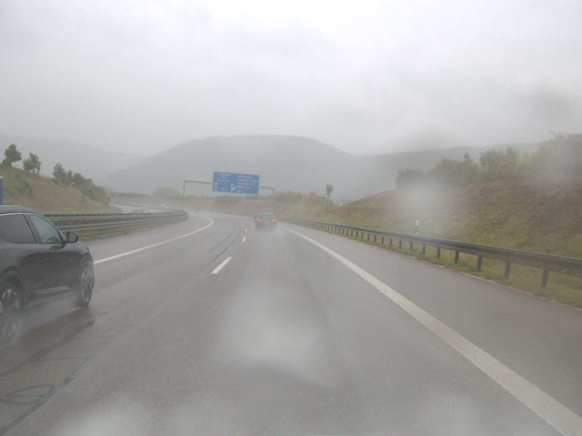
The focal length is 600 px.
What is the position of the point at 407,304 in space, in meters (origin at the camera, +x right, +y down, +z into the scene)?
(1.96, 1.40, 10.18)

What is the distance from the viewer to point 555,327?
814 centimetres

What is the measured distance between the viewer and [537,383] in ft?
17.7

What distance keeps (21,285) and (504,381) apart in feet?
17.6

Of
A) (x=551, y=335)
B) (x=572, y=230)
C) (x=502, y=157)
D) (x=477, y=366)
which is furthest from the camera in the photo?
(x=502, y=157)

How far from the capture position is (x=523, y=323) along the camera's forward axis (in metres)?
8.34

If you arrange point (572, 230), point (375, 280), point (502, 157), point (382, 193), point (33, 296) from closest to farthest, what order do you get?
point (33, 296) → point (375, 280) → point (572, 230) → point (502, 157) → point (382, 193)

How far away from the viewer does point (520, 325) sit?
26.8 ft

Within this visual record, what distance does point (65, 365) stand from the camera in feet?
20.0

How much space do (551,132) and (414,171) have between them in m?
27.8

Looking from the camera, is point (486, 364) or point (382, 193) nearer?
point (486, 364)

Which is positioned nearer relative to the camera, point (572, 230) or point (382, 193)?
point (572, 230)

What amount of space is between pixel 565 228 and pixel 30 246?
735 inches

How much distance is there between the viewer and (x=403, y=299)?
425 inches

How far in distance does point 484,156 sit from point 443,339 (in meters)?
37.5

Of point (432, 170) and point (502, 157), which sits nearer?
point (502, 157)

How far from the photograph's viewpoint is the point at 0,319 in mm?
6428

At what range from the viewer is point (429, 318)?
344 inches

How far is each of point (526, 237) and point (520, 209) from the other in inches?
192

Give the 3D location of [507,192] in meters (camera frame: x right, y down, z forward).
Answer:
(11.68, -1.30, 32.48)

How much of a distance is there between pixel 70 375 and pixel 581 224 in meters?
18.8

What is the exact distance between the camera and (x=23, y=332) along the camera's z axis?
288 inches

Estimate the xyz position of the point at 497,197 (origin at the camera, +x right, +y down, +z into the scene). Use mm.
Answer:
(11310, -1065, 32838)
